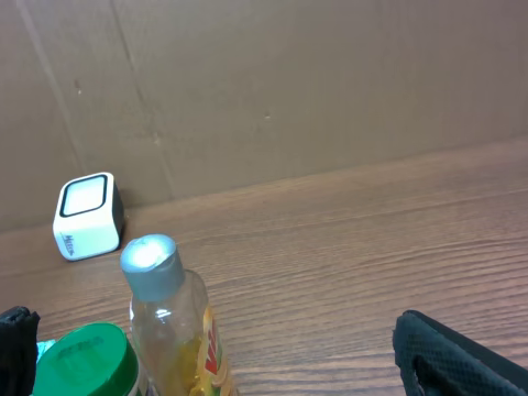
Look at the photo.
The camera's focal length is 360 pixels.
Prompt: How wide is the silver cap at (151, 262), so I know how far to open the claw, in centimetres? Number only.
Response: 2.9

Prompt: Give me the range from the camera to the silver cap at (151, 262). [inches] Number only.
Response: 7.2

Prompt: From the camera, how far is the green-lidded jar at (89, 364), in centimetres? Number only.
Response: 23.4

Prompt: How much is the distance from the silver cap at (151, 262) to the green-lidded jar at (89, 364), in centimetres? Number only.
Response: 10.7

